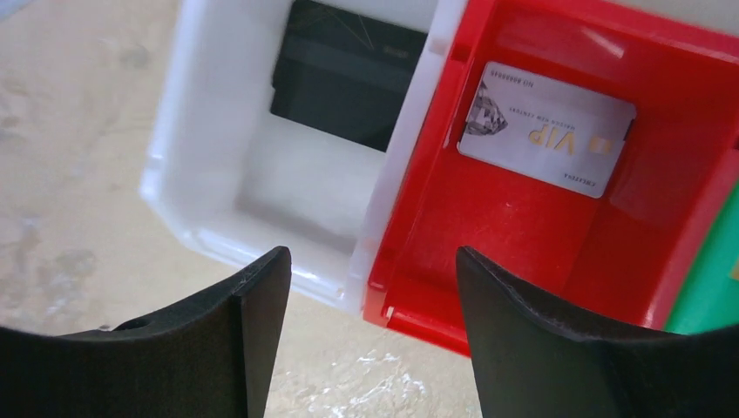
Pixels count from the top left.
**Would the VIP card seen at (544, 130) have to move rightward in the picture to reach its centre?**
No

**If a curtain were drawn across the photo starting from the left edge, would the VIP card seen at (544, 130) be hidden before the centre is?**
No

